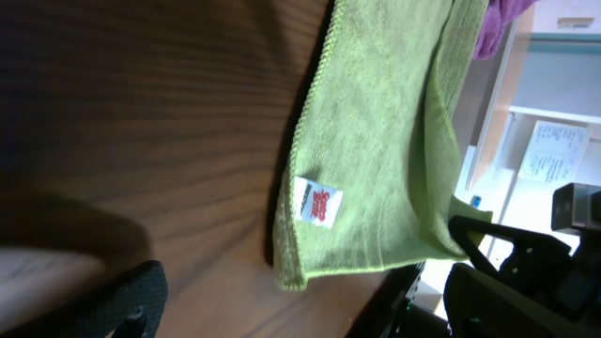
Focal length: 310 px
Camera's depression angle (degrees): 34
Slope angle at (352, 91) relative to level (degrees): 2
